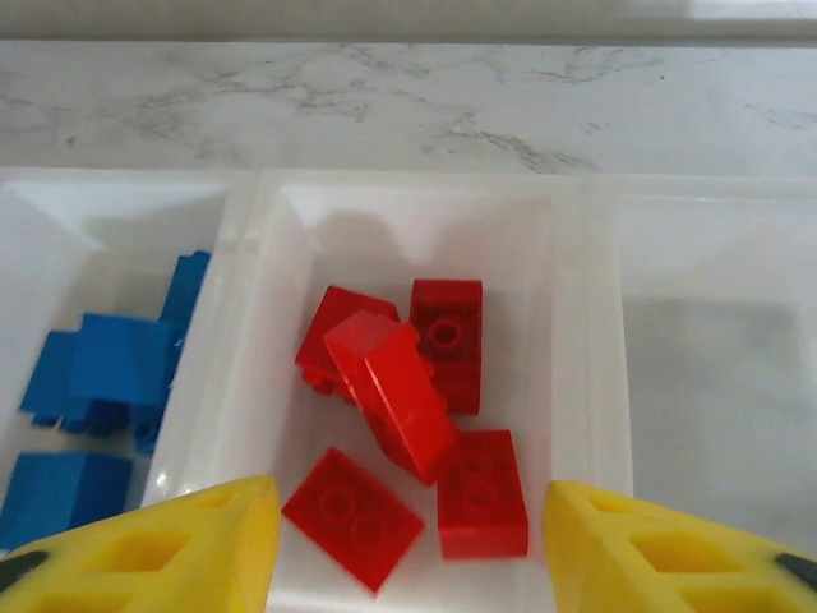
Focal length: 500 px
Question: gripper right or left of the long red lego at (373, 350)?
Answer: right

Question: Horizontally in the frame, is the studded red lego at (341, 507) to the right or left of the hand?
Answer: left

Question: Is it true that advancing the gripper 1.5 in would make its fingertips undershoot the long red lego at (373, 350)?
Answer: Yes

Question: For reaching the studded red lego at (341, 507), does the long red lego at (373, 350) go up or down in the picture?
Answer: down

